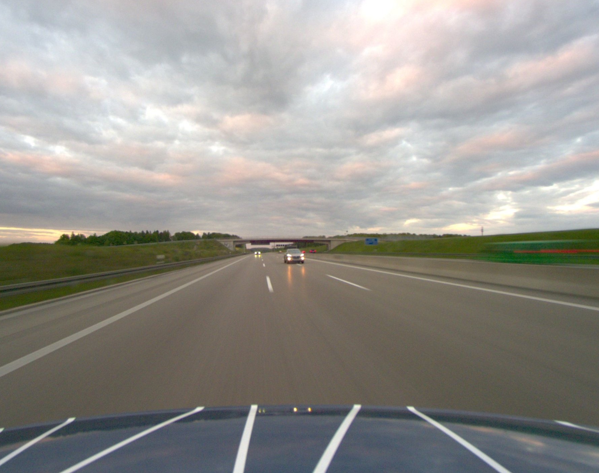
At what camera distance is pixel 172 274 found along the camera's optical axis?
21.0 metres

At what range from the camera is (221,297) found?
10.7 meters

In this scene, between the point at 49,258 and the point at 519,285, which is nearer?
the point at 519,285

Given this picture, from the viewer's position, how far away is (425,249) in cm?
6353

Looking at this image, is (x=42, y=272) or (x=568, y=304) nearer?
(x=568, y=304)

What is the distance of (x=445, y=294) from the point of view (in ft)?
36.0

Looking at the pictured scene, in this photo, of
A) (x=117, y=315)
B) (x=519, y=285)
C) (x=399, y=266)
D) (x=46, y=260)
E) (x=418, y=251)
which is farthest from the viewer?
(x=418, y=251)

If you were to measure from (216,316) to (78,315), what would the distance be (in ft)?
13.1

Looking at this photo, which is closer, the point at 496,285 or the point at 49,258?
the point at 496,285

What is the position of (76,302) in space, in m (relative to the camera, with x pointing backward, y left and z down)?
(-9.51, 7.81, 2.31)

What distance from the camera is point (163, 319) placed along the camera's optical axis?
705 cm

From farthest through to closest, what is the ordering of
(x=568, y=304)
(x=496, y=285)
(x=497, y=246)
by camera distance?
(x=497, y=246)
(x=496, y=285)
(x=568, y=304)

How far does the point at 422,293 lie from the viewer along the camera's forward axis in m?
11.2

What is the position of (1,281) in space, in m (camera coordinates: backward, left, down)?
(-9.78, 11.13, 1.66)

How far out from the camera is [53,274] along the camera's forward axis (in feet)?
40.3

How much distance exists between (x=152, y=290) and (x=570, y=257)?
21.2 m

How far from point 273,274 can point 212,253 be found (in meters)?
44.8

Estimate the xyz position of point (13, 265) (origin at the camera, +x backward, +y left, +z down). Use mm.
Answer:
(-11393, 12367, 1223)

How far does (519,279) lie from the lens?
11.7m

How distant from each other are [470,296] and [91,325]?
36.3ft

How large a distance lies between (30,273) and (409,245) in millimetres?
70444

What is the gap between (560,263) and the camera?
18.8 meters

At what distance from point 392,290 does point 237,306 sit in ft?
20.6
